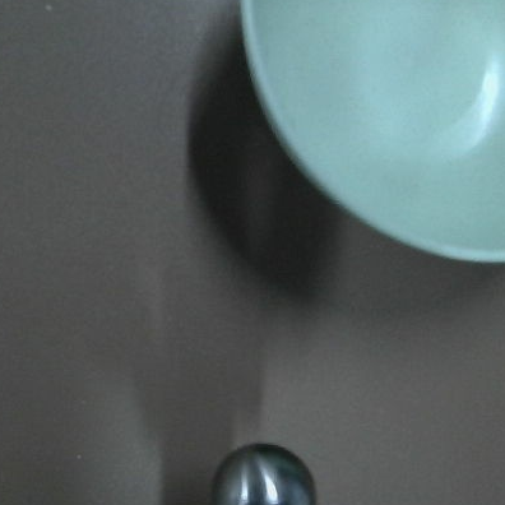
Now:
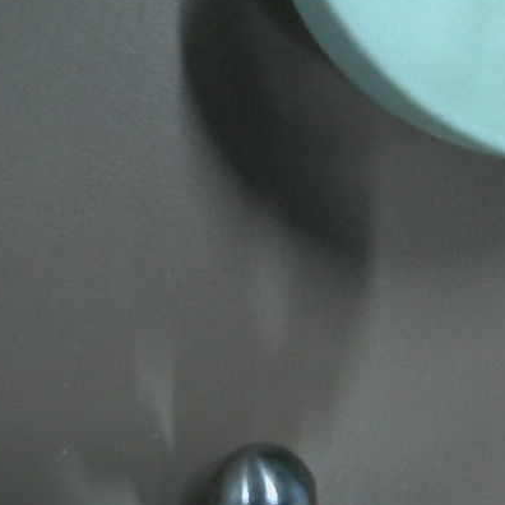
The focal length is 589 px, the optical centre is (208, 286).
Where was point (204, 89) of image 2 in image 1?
[205, 175]
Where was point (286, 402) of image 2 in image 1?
[261, 427]
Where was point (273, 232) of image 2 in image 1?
[255, 289]
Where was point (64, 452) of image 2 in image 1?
[78, 458]
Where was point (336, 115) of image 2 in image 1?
[309, 198]
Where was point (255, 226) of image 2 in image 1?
[241, 283]
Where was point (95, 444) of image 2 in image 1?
[103, 453]
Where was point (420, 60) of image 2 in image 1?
[374, 161]
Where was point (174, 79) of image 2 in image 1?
[181, 166]
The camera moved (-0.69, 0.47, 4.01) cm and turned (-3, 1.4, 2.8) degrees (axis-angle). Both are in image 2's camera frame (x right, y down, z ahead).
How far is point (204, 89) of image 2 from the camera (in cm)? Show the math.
In image 1: (205, 175)
Lens distortion: small
Without the rotation = (205, 175) rotated by (3, -1.4, -2.8) degrees = (184, 143)
Parallax in y = 143 − 89 = 54 px
Pixels from centre = 143 − 286 = -143 px
Depth = (focal length × move down − pixels from centre × move ahead) / parallax = (589 × 0.47 − (-143) × 4.01) / 54 = (276.83 − (-573.43)) / 54 = 850.26 / 54 = 15.7 cm
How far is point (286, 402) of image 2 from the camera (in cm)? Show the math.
In image 1: (261, 427)
Lens distortion: small
Without the rotation = (261, 427) rotated by (3, -1.4, -2.8) degrees = (252, 392)
Parallax in x = 252 − 286 = -34 px
Pixels from centre = 252 − 208 = 44 px
Depth = (focal length × move right − pixels from centre × move ahead) / parallax = (589 × (-0.69) − 44 × 4.01) / (-34) = (-406.41 − 176.44) / (-34) = -582.85 / (-34) = 17.1 cm
